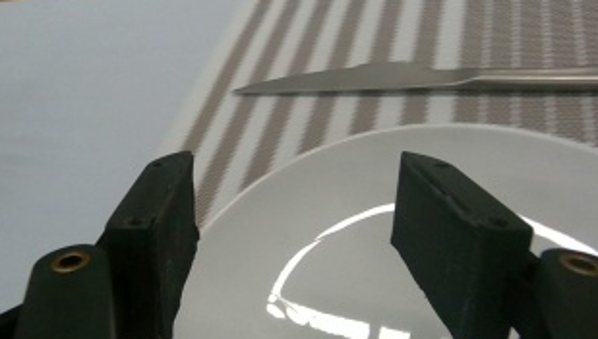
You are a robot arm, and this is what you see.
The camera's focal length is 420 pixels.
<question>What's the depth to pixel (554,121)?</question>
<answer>It's roughly 186 millimetres from the lens.</answer>
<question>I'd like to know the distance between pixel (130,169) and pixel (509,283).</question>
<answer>My estimate is 207 millimetres.</answer>
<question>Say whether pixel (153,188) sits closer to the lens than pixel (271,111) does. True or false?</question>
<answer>true</answer>
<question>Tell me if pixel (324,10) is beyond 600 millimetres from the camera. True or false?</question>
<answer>false</answer>
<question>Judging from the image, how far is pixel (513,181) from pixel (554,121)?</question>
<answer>I'd say 45 millimetres.</answer>
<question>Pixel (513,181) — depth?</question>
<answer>Pixel (513,181) sits about 161 millimetres away.</answer>
